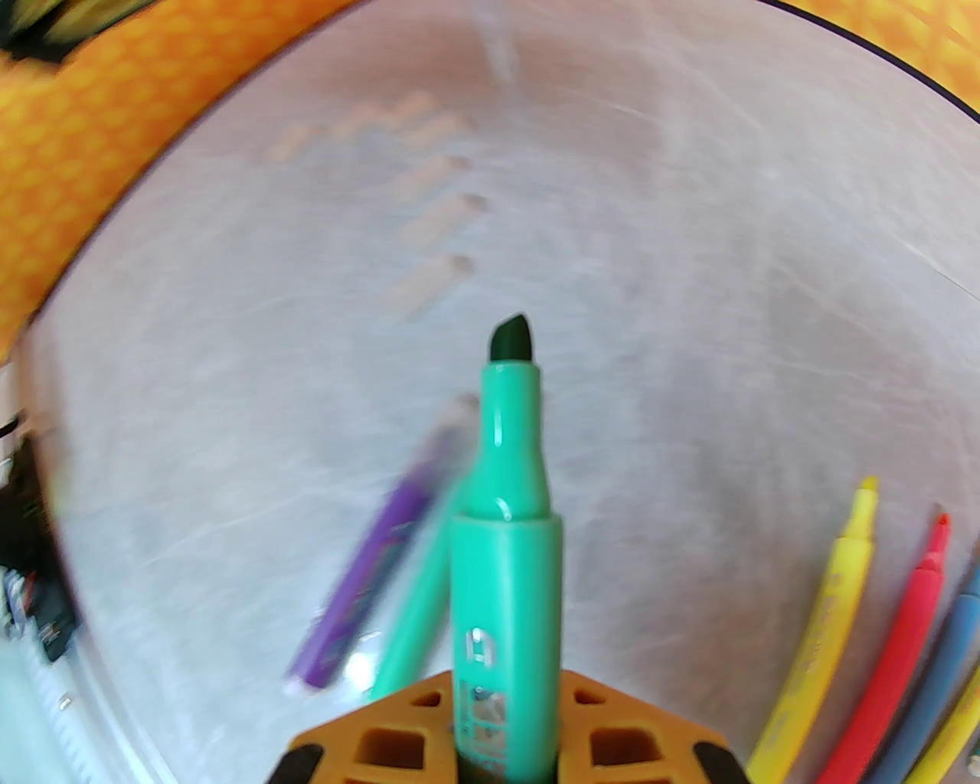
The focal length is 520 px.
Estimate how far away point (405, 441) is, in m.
0.206
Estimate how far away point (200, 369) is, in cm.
25.0
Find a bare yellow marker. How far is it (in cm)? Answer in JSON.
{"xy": [815, 665], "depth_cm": 13.0}
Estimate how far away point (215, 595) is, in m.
0.201
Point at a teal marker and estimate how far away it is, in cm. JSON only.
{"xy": [505, 537], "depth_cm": 5.7}
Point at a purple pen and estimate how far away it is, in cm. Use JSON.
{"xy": [444, 458], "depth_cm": 19.9}
